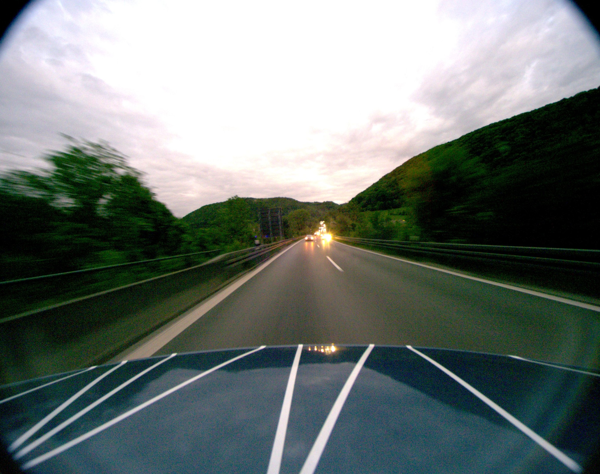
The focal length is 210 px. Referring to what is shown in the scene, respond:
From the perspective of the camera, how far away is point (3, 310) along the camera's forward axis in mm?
6564

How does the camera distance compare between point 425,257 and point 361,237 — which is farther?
point 361,237

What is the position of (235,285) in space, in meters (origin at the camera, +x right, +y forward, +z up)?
(-2.31, 7.46, -1.63)

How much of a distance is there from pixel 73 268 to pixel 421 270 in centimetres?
1896

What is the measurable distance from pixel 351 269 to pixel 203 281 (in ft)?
23.2

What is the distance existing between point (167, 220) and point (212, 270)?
116ft

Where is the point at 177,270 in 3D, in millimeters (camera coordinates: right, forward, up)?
(-8439, 14362, -2153)

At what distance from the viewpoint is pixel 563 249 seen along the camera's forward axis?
24.9ft

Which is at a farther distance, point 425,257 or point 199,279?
point 425,257

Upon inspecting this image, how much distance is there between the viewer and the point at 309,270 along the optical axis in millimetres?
10611

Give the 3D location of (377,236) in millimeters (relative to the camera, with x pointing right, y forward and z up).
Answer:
(9675, 26791, 416)

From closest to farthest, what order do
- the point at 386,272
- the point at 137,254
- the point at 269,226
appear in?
the point at 386,272, the point at 137,254, the point at 269,226

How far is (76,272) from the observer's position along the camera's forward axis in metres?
12.5

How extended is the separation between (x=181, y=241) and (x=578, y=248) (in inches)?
1134

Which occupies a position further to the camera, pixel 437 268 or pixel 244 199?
pixel 244 199

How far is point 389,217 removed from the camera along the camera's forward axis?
43.4m

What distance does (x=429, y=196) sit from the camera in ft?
50.3

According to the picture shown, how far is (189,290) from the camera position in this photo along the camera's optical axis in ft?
16.7

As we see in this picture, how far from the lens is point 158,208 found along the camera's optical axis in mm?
31173

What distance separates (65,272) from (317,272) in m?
14.6

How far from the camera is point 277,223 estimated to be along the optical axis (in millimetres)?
41054

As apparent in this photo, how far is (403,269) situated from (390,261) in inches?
135

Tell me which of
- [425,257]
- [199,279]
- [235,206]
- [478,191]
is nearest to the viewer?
[199,279]
